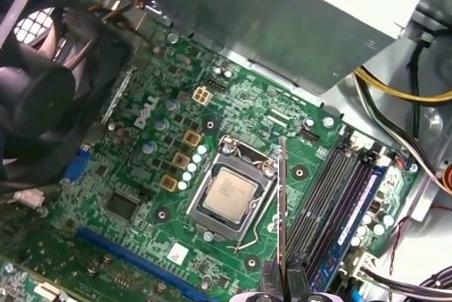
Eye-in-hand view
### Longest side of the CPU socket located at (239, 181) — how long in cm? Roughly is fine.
Maybe 7 cm.

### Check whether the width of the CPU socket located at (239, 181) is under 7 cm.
Yes.

